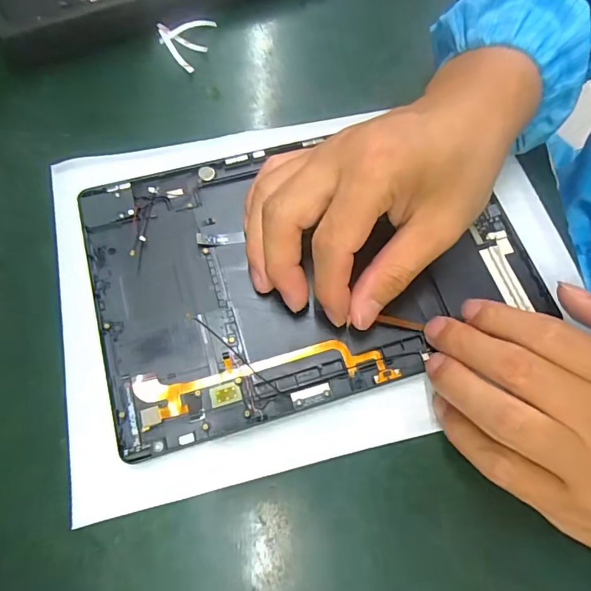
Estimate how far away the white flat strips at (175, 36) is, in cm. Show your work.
Endpoints: (156, 26), (217, 26)
Actual size ≈ 4.1 cm
Size in pixels = 217 − 156 = 61 px
Focal length ≈ 450 px
Depth = focal length × actual size / size in pixels = 450 × 4.1 / 61 = 30.2 cm
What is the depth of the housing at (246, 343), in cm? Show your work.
Endpoints: (98, 331), (501, 205)
Actual size ≈ 23.8 cm
Size in pixels = √((501 − 98)² + (331 − 205)²) = 422 px
Depth = focal length × actual size / size in pixels = 450 × 23.8 / 422 = 25.4 cm
